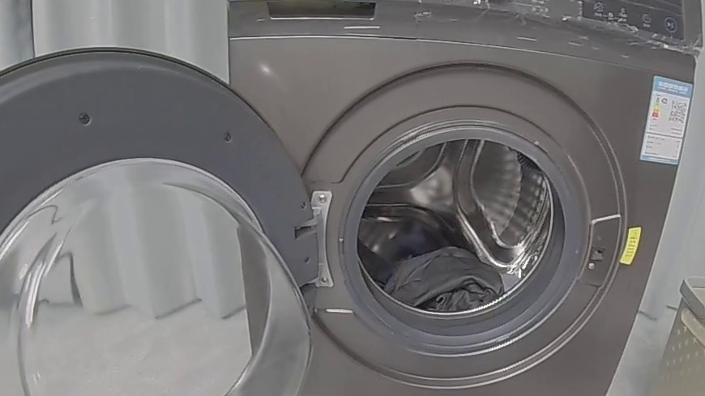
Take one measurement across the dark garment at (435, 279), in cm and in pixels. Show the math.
Real size ≈ 19.5 cm
Endpoints: (389, 279), (501, 279)
Apparent size = 501 − 389 = 112 px
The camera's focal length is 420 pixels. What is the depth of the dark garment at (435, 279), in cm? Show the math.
Distance from the camera = focal length × real size ÷ apparent size = 420 × 19.5 ÷ 112 = 73.1 cm
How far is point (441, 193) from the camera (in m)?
0.809
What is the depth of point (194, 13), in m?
0.875
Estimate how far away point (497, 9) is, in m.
0.409
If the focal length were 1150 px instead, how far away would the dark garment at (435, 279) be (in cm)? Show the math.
Distance from the camera = focal length × real size ÷ apparent size = 1150 × 19.5 ÷ 112 = 200.2 cm
